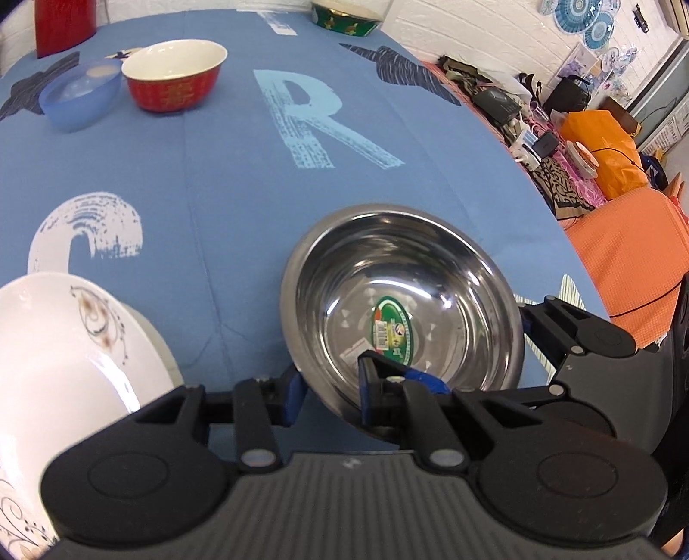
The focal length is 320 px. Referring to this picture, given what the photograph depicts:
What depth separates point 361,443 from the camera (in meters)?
0.17

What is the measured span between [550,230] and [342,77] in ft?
1.16

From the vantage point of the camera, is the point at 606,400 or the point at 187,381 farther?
the point at 187,381

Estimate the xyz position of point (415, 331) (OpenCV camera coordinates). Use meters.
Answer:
(0.038, 0.029, 0.199)

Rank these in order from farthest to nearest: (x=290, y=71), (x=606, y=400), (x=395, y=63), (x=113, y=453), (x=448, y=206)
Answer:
(x=395, y=63) > (x=290, y=71) > (x=448, y=206) > (x=606, y=400) > (x=113, y=453)

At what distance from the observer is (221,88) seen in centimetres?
29.1

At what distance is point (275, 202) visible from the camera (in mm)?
236

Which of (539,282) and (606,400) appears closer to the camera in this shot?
(606,400)

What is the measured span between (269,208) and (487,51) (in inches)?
41.25

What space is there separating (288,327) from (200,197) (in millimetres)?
143

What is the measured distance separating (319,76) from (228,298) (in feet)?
1.11

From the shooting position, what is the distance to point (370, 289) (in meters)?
0.20

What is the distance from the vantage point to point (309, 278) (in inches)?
6.62

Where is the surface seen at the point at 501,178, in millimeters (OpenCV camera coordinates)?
(196, -144, 383)

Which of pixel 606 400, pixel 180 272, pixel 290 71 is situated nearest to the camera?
pixel 606 400

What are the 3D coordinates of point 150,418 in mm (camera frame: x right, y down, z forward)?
(-59, 38, 73)

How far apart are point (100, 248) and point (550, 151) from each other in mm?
848

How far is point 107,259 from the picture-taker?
0.17 m

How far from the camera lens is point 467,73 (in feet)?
2.66

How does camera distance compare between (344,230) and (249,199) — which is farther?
(249,199)

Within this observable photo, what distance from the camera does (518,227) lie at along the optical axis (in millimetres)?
340

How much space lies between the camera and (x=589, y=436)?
5.6cm

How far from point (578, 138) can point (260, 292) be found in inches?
48.72
